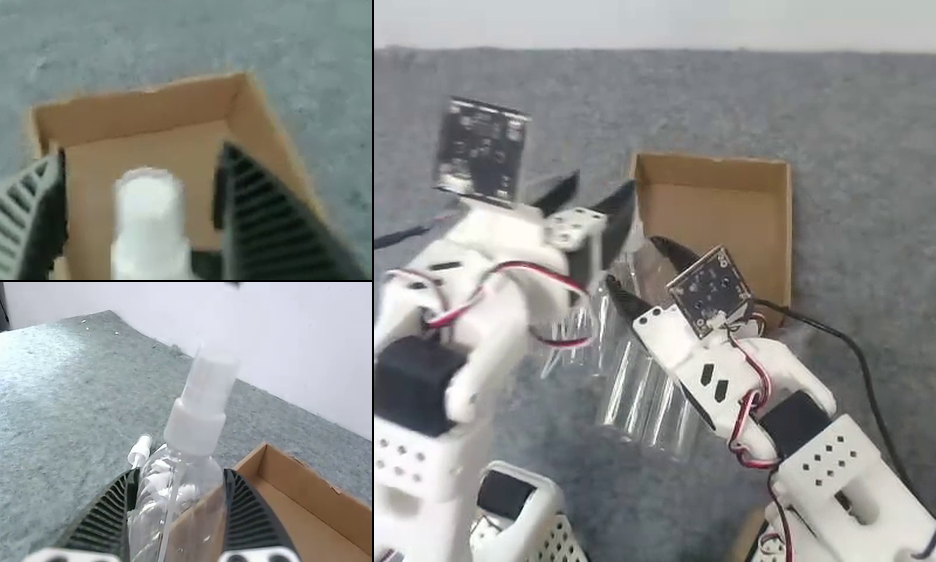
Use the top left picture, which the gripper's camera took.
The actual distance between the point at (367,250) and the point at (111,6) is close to 29 centimeters.
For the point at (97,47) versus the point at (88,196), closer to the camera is the point at (88,196).
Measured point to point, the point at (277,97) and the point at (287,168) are 11 centimeters apart.
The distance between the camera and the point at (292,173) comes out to 38 centimeters.
